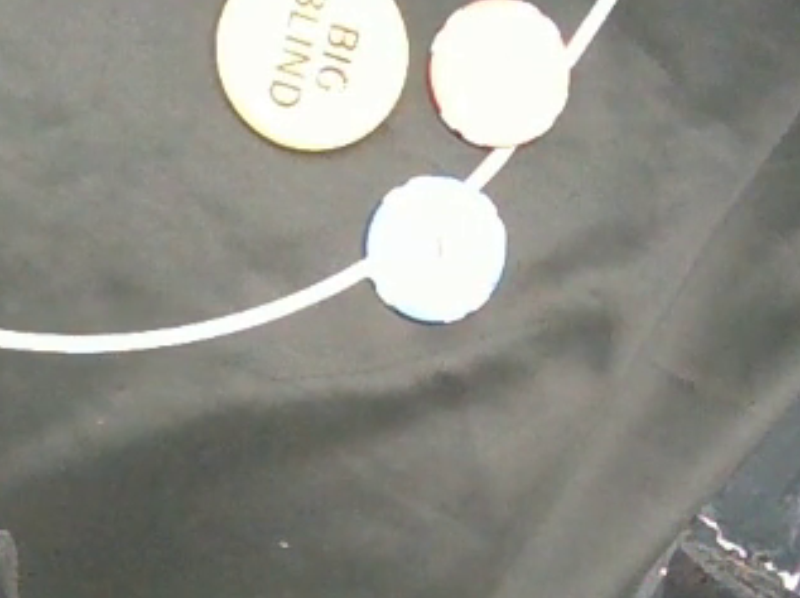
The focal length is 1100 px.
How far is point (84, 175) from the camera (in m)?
0.282
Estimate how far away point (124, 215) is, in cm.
28.5
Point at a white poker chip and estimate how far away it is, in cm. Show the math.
Position in the image: (500, 61)
Edges: (430, 73), (569, 73)
Apparent span = 569 - 430 = 139 px
True span: about 3.9 cm
Distance = focal length * true span / apparent span = 1100 * 3.9 / 139 = 30.9 cm
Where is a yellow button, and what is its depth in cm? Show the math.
Position in the image: (306, 31)
Edges: (218, 50), (407, 50)
Apparent span = 407 - 218 = 189 px
True span: about 5.0 cm
Distance = focal length * true span / apparent span = 1100 * 5.0 / 189 = 29.1 cm
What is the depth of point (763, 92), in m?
0.314
